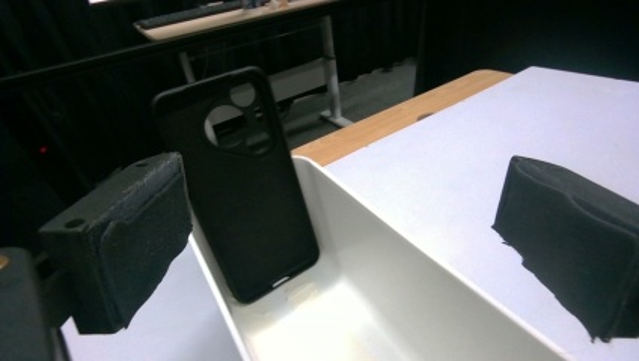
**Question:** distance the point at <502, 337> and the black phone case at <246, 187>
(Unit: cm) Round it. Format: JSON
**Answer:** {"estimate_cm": 17}

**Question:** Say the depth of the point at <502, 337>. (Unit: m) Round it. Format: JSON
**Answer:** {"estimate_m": 0.13}

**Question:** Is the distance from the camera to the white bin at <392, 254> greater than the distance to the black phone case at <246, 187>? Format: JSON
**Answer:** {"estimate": false}

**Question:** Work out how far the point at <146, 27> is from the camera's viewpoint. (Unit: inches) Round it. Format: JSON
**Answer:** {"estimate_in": 47}

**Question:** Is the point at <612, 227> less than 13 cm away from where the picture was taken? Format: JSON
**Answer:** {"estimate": true}

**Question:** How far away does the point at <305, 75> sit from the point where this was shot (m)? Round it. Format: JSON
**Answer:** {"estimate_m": 1.82}

